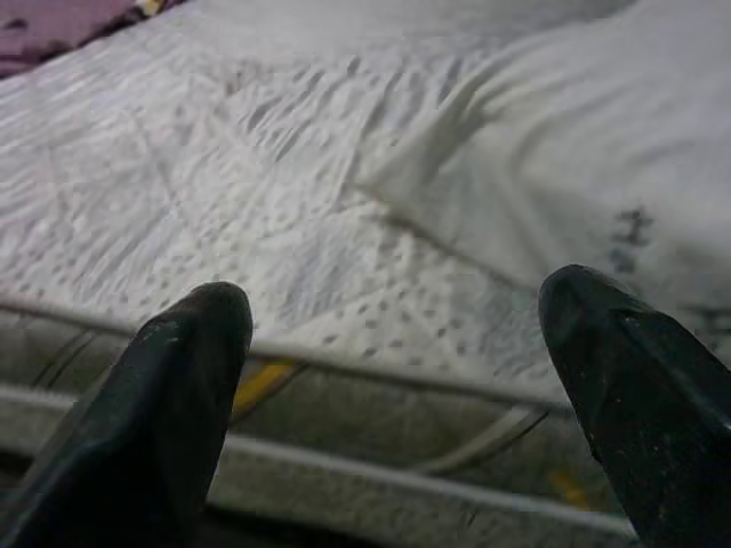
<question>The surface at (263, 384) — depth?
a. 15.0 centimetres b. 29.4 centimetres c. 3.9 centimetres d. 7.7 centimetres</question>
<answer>b.</answer>
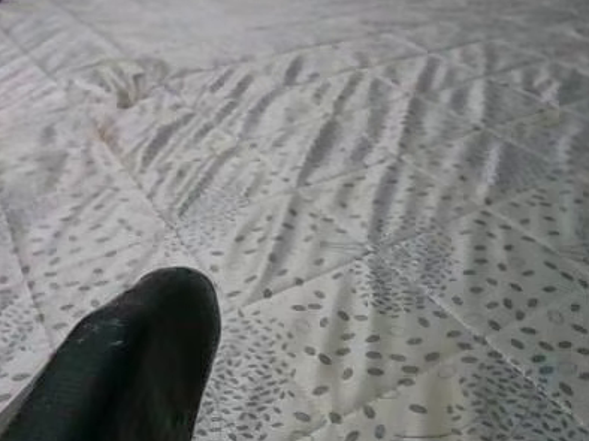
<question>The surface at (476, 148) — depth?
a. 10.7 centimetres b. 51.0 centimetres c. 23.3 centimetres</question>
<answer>b.</answer>
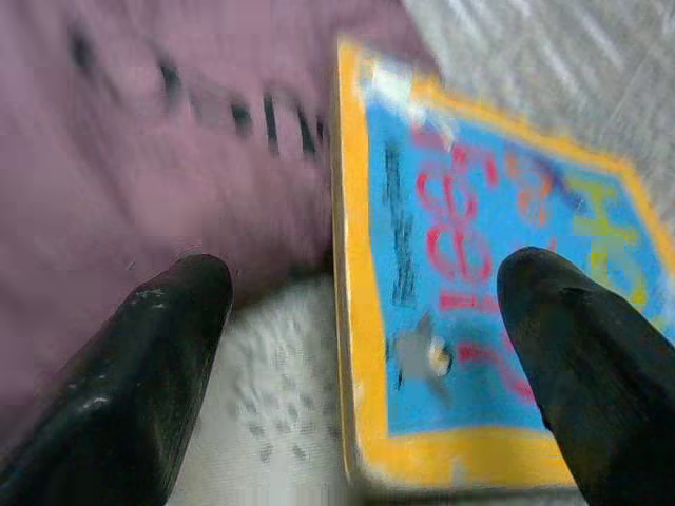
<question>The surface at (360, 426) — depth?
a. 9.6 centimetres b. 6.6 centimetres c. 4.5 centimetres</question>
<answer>a.</answer>
